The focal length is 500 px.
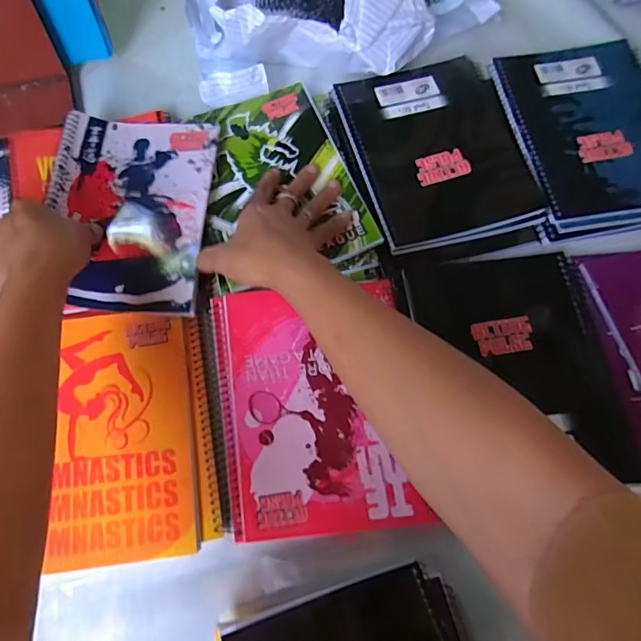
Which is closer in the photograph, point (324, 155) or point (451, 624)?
point (451, 624)

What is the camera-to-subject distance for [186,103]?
506mm

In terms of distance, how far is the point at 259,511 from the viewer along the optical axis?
0.39m

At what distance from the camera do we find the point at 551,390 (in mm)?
436

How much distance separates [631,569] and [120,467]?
0.33m

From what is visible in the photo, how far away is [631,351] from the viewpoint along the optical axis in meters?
0.45

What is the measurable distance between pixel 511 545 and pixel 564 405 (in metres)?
0.22

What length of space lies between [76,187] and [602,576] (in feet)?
1.49

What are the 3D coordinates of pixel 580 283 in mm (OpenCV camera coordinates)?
(228, -35, 471)

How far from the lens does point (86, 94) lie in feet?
1.66

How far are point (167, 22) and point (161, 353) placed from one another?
401 mm

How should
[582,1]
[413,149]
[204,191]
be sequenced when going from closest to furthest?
[204,191]
[413,149]
[582,1]

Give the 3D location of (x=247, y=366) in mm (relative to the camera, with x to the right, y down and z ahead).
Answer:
(-63, 38, 416)

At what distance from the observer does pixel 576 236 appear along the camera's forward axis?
0.49 metres

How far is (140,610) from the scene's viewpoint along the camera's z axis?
1.215ft

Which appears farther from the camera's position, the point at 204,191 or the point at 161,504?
the point at 204,191

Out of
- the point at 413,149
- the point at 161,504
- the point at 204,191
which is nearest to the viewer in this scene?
the point at 161,504

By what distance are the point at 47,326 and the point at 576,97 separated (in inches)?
21.11

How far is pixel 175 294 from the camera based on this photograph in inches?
16.29

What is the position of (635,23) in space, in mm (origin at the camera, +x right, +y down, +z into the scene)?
(384, -368, 640)

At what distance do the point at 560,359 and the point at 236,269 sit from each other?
0.916 ft

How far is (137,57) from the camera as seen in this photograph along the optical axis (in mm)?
532

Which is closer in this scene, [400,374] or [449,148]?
[400,374]
